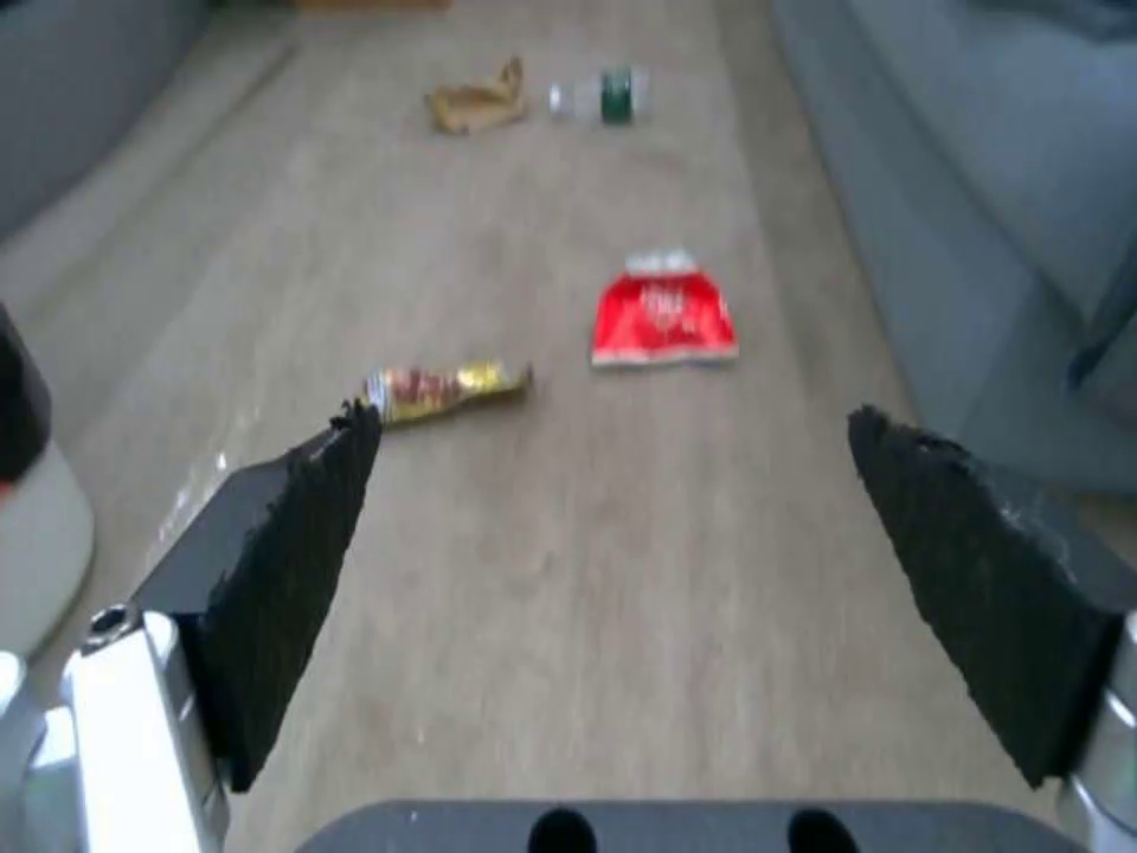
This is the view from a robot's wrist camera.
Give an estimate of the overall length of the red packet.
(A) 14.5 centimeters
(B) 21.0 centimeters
(A)
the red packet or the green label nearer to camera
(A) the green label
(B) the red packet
(B)
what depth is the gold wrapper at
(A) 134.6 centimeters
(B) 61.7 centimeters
(B)
